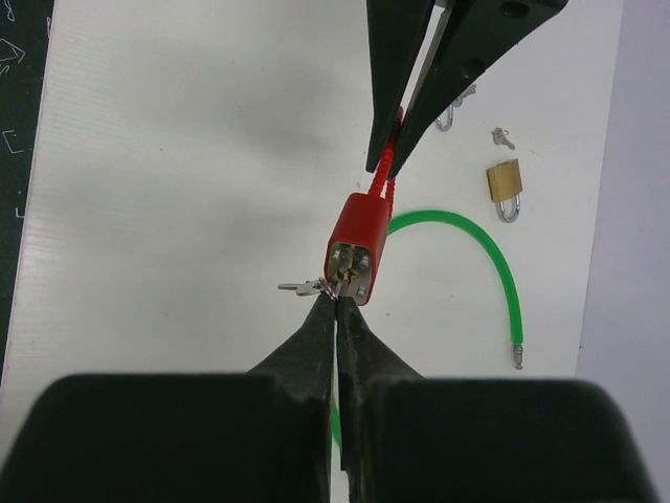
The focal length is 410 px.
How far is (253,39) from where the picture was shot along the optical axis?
0.309 metres

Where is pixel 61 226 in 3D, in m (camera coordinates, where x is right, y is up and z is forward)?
(-0.171, 0.018, 0.250)

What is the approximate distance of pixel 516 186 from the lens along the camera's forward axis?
48.2cm

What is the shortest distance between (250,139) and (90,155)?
109 millimetres

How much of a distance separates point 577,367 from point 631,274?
0.529ft

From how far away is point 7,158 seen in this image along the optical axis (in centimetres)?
24.6

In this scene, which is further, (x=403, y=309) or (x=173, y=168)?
(x=403, y=309)

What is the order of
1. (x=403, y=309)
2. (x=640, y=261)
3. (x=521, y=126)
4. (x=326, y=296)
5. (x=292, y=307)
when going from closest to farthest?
(x=326, y=296) → (x=292, y=307) → (x=403, y=309) → (x=521, y=126) → (x=640, y=261)

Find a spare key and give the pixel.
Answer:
[298,286]

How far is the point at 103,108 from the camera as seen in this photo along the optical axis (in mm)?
258

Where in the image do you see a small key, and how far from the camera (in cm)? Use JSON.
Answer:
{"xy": [503, 136], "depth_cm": 48.2}

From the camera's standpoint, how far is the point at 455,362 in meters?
0.465

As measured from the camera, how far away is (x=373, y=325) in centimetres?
39.4

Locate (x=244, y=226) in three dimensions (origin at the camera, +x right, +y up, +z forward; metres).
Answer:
(-0.072, 0.023, 0.314)

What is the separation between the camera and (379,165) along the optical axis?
0.187m

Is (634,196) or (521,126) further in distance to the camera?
(634,196)

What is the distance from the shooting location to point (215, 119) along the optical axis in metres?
0.297

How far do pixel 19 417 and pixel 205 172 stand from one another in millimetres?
192

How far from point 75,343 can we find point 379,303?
0.815ft
